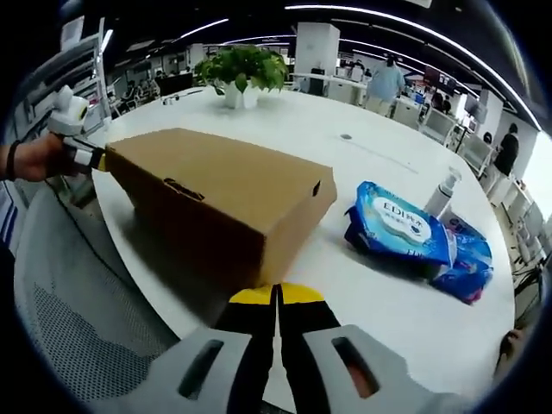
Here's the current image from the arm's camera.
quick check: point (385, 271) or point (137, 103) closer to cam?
Point (385, 271) is closest.
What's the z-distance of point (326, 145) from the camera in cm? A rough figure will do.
Somewhere near 44 cm.
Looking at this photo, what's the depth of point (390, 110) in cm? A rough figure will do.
Around 209 cm.
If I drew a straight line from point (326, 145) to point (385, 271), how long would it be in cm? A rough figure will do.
Somewhere around 34 cm.
